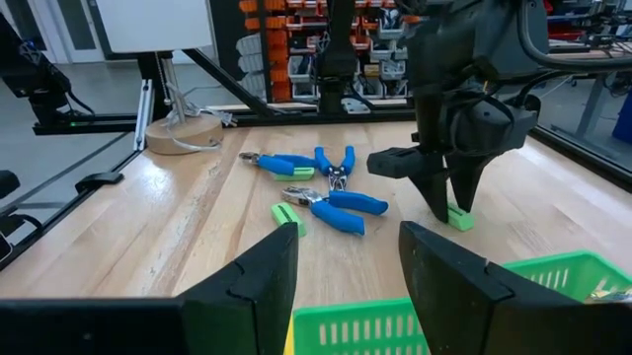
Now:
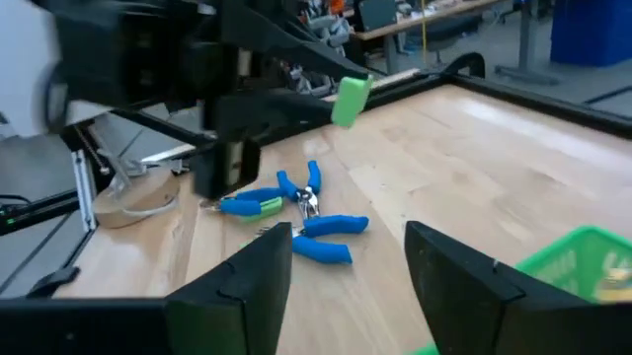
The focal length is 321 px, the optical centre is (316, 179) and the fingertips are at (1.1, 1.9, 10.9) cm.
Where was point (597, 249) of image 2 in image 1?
[593, 274]
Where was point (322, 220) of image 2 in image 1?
[346, 194]
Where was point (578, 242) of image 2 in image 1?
[574, 263]
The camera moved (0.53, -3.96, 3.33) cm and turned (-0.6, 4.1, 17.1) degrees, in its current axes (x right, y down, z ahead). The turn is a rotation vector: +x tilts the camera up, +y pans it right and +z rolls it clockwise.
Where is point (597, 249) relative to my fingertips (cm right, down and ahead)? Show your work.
Match in image 1: (593, 274)
Lens distortion: small
Without the rotation = (593, 274) rotated by (0.6, -4.1, -17.1) degrees = (569, 188)
Parallax in y = 188 - 249 = -61 px
Pixels from centre = 188 - 179 = 9 px
Depth = (focal length * move down - pixels from centre * move ahead) / parallax = (321 * (-3.96) - 9 * 3.33) / (-61) = (-1271.16 - 29.97) / (-61) = -1301.13 / (-61) = 21.3 cm
Right of the camera ~ 18.9 cm
Down from the camera ~ 4.7 cm
Offset = (right, down, depth) - fingertips = (18.9, 4.7, 21.3) - (1.1, 1.9, 10.9) = (17.8, 2.8, 10.4) cm
Is that point where the fingertips would close? no
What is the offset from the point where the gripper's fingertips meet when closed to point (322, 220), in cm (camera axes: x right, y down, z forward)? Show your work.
Match in image 1: (346, 194)
Lens distortion: small
Without the rotation = (346, 194) rotated by (0.6, -4.1, -17.1) degrees = (326, 185)
Parallax in y = 185 - 220 = -35 px
Pixels from centre = 185 - 179 = 6 px
Depth = (focal length * move down - pixels from centre * move ahead) / parallax = (321 * (-3.96) - 6 * 3.33) / (-35) = (-1271.16 - 19.98) / (-35) = -1291.14 / (-35) = 36.9 cm
Right of the camera = (x - centre x) * depth / focal length = (322 - 316) * 36.9 / 321 = 0.7 cm
Down from the camera = (y - centre y) * depth / focal length = (220 - 179) * 36.9 / 321 = 4.7 cm
Offset = (right, down, depth) - fingertips = (0.7, 4.7, 36.9) - (1.1, 1.9, 10.9) = (-0.4, 2.8, 26.0) cm
Is that point where the fingertips would close? no
